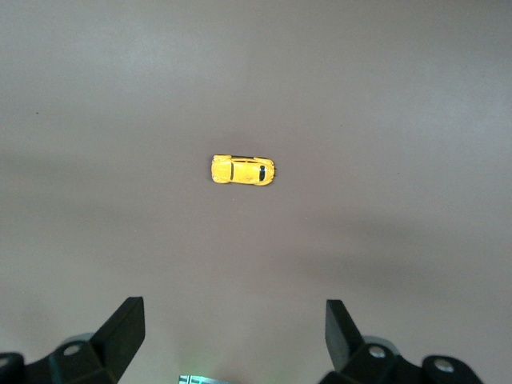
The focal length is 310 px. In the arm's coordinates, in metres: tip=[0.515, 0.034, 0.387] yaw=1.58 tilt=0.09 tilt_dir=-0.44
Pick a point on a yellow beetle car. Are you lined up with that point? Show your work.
Yellow beetle car: pixel (257, 171)
Spot straight below the gripper: (257, 186)
Error right in the image ≈ 0.000 m
Error up in the image ≈ 0.027 m
Image right, in the arm's axes = (cos(yaw), sin(yaw)) = (cos(1.58), sin(1.58)) = (-0.009, 1.000)
Image up, in the arm's axes = (-sin(yaw), cos(yaw)) = (-1.000, -0.009)
Move = error right · image right + error up · image up = 0.000 · (-0.009, 1.000) + 0.027 · (-1.000, -0.009) = (-0.027, 0.000) m
New position = tip + move = (0.515, 0.034) + (-0.027, 0.000) = (0.488, 0.034) m
Length of the move = √((-0.027)² + 0.000²) = 0.027 m
Lined up (within 0.02 m)? 0.027 ≥ 0.02, so no
